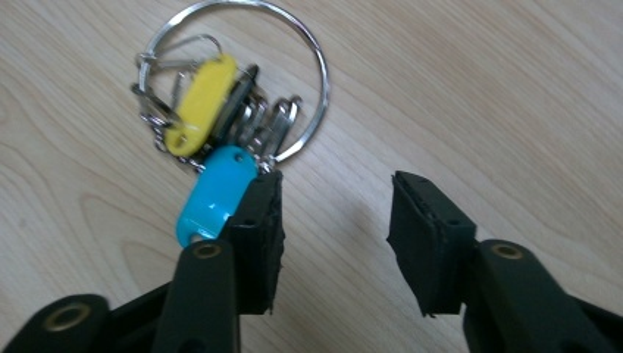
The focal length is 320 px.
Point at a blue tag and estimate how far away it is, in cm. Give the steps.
Position in the image: (229, 172)
Endpoints: (182, 246), (242, 150)
Apparent span = √((242 - 182)² + (246 - 150)²) = 113 px
Actual span ≈ 4.4 cm
Distance = focal length · actual span / apparent span = 320 · 4.4 / 113 = 12.5 cm
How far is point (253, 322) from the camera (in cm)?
12.8
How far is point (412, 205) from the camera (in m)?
0.082
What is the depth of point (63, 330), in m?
0.051
